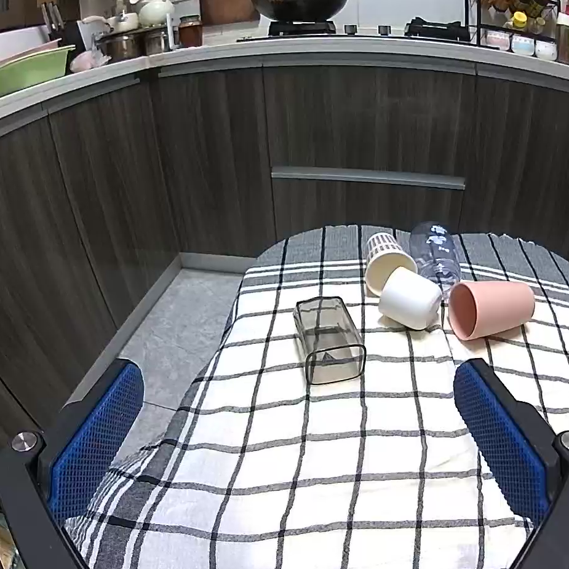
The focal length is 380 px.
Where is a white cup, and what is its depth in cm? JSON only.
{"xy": [410, 299], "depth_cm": 43.7}
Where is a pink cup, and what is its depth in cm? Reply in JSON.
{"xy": [481, 307], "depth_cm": 40.0}
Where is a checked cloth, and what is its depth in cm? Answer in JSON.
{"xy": [283, 507], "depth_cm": 27.4}
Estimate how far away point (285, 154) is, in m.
1.085
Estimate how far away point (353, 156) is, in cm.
104.6
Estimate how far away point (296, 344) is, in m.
0.450
